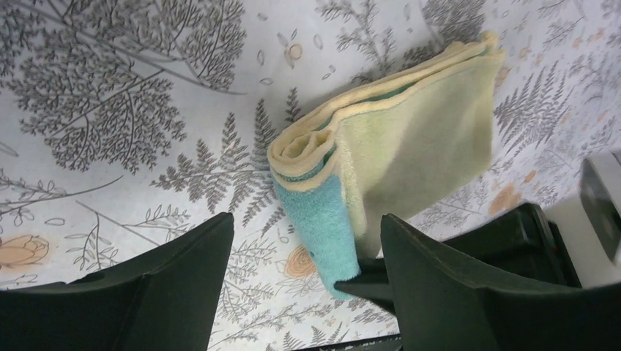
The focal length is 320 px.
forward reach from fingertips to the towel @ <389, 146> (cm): 7.3
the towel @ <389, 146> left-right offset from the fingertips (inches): right 2.2
